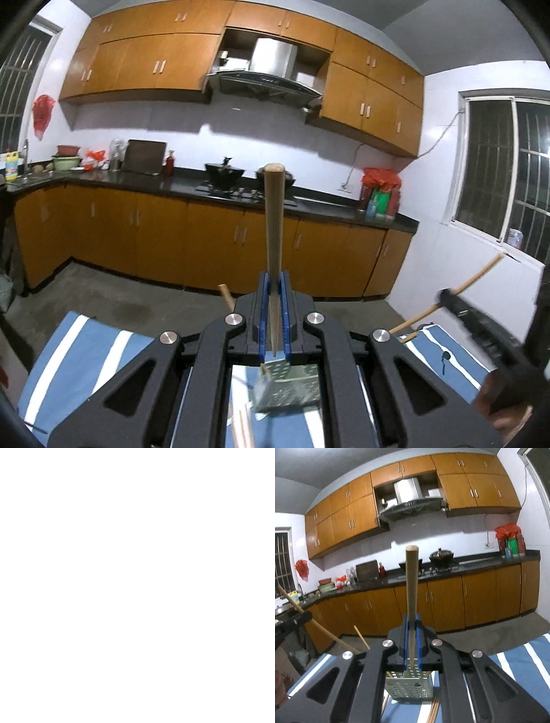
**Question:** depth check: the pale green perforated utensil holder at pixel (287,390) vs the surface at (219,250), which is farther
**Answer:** The surface at (219,250)

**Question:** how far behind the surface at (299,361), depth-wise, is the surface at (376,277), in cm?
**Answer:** 170.1cm

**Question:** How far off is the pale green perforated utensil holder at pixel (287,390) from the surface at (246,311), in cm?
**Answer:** 27.2cm

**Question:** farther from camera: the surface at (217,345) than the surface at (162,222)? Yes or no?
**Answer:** No

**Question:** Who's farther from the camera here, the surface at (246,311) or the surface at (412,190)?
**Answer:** The surface at (412,190)

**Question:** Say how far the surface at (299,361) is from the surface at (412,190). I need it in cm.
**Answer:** 224.2cm

